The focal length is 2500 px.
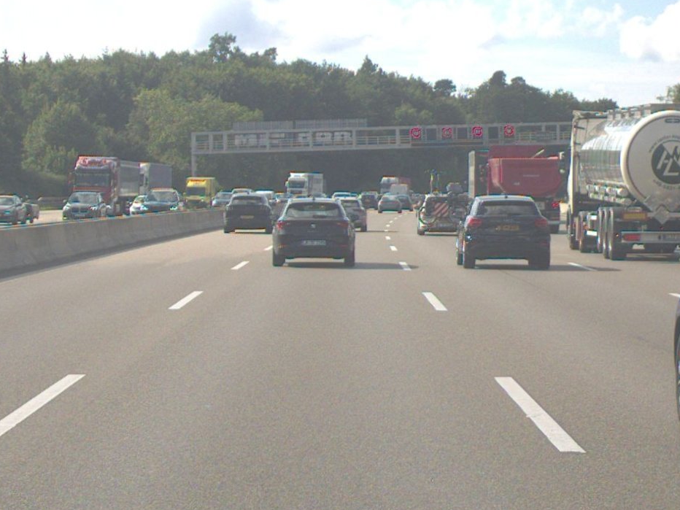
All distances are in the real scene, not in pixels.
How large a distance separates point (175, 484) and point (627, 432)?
3902 mm

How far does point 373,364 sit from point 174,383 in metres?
2.73

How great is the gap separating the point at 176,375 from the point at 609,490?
27.6 ft

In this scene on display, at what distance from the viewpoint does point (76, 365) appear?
21.8 m

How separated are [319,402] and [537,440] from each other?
10.4 ft

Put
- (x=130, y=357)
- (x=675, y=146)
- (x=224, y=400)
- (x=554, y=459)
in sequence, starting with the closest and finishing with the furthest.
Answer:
(x=554, y=459)
(x=224, y=400)
(x=130, y=357)
(x=675, y=146)

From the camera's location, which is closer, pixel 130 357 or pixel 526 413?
pixel 526 413

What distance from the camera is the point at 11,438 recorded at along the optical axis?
50.6 feet

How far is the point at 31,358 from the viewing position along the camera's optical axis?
22.7m

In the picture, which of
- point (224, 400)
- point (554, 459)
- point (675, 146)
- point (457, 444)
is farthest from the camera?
point (675, 146)

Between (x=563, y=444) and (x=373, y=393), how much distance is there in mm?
3946

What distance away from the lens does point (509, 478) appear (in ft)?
43.7

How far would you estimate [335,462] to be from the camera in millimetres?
14210

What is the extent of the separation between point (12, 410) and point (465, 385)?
4005 mm

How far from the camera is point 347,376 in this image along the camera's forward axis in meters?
20.8

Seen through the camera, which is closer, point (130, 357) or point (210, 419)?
point (210, 419)

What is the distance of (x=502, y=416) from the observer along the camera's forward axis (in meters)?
17.1

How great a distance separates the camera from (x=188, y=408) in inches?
695

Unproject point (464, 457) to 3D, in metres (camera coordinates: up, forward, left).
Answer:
(-1.15, 14.33, -0.71)

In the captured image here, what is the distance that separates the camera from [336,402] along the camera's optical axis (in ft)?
59.5

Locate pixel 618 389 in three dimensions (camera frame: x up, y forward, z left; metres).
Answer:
(-1.04, 19.40, -2.16)

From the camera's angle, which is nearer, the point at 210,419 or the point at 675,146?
the point at 210,419

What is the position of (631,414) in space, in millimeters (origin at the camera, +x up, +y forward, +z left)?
(-1094, 17223, -2009)
